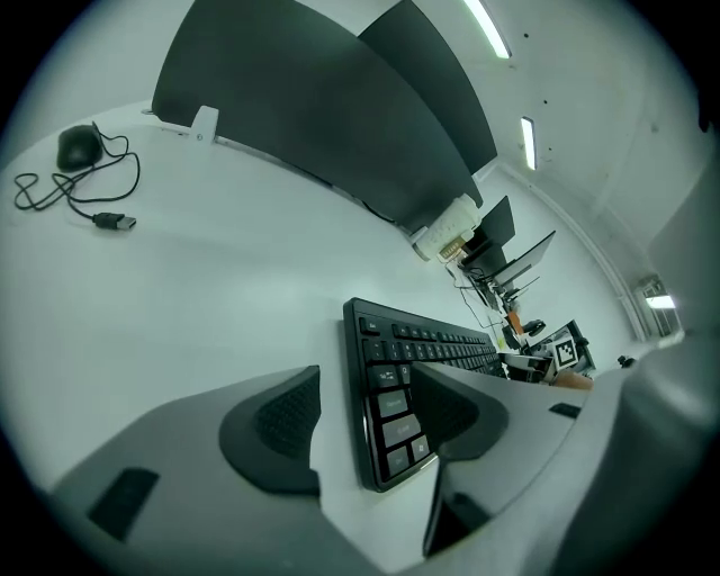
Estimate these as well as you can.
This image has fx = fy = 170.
How far away does the surface at [307, 187] sit from the point where this was shot? I need it in m. No need to be exact.
Answer:
Roughly 0.28m
How far away does the surface at [239, 262] sit from the point where this was shot? I need it in m. No need to be exact.
Answer:
Roughly 0.12m
How far away does the surface at [349, 302] sit from the point where this was shot? I need it in m. No need to be exact.
Answer:
Roughly 0.13m
How far away does the surface at [329, 268] sit from the point where this was shot? I need it in m. No need to be exact.
Answer:
Roughly 0.19m
How far away does the surface at [361, 194] sit from the point where this was shot? I need it in m. No need to be exact.
Answer:
Roughly 0.36m
How far away does the surface at [262, 206] sit from the point where this was shot? I need it in m. No need to be exact.
Answer:
Roughly 0.18m
The surface at [330, 330] from the surface at [307, 187], distance? I need it in m. No need to be exact.
Answer:
Roughly 0.27m
What depth does the camera see the surface at [330, 330] at? I need it in m. No need to be exact.
Answer:
Roughly 0.14m
